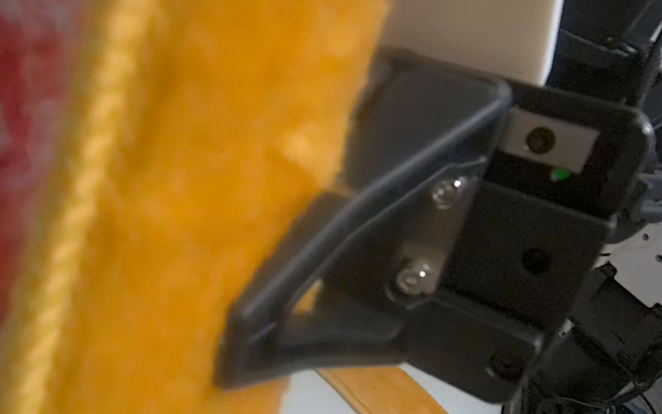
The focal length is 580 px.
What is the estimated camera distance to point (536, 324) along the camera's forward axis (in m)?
0.159

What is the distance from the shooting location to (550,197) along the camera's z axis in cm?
15.7

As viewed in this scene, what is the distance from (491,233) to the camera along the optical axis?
0.158 meters

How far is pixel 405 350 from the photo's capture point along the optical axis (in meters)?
0.157

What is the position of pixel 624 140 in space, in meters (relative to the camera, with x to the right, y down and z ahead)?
(0.062, -0.013, 0.151)

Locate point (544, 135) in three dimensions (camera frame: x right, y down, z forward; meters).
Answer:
(0.047, -0.015, 0.155)

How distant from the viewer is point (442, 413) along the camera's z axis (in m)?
0.538

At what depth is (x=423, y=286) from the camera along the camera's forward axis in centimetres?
14.9

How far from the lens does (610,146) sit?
152mm

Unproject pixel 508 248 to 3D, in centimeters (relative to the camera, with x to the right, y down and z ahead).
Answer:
(4.1, 1.0, 15.7)

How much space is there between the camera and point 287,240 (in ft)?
0.329

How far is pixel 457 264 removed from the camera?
0.523ft
